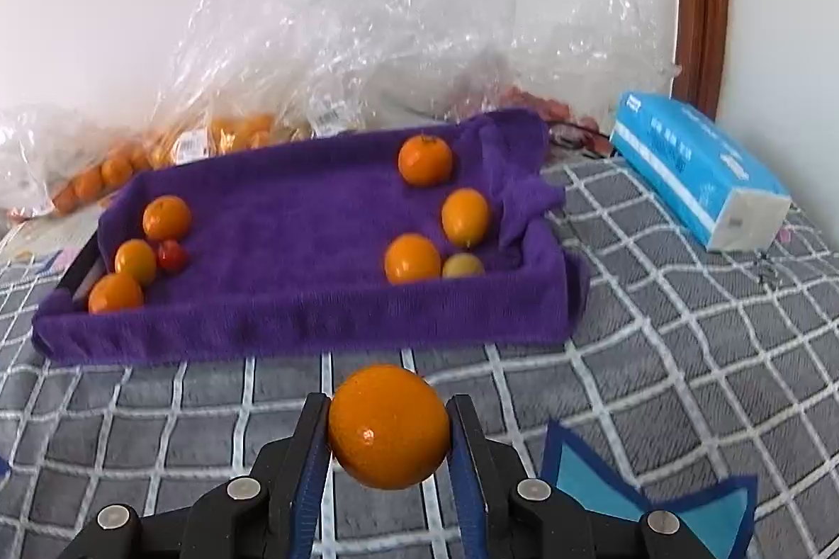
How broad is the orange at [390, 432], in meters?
I'd put it at 0.030 m.

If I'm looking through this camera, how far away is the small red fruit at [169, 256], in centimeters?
Roughly 28.3 cm.

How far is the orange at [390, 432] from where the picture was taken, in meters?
Maybe 0.099 m.

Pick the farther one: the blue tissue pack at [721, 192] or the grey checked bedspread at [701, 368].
The blue tissue pack lies farther out.

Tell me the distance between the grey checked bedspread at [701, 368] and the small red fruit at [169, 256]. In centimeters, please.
They're about 34.0 cm apart.

